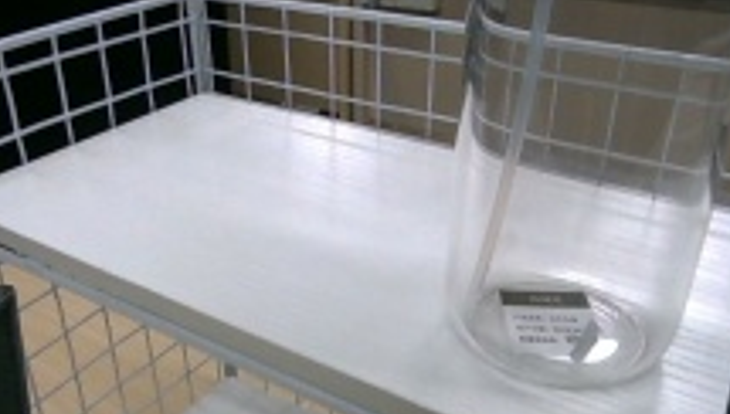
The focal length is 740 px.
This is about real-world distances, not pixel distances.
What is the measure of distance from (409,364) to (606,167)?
0.069m

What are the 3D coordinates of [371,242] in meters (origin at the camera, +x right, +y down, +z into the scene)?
(0.002, 0.012, 0.248)

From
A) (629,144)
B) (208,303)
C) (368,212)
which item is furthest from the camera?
(368,212)

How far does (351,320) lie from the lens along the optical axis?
20.8 centimetres

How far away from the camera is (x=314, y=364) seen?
0.193m

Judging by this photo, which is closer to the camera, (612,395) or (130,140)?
(612,395)

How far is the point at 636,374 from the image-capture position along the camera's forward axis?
0.617ft

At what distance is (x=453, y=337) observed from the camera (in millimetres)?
202

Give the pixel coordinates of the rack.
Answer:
[96,59]

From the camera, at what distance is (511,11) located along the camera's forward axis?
0.165 meters

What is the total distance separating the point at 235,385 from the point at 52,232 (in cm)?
23.7

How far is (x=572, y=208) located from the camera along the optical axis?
0.559ft

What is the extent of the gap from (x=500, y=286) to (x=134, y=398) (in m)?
0.356

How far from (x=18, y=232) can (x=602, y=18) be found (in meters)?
0.200

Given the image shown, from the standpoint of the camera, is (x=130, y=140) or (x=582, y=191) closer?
(x=582, y=191)

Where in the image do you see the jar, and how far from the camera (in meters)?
(589, 144), 0.165 meters

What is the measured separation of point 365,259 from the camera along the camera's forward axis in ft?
0.780

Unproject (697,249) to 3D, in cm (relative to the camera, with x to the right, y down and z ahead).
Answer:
(7.8, 1.0, 18.1)

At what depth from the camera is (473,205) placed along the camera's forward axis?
18.5cm
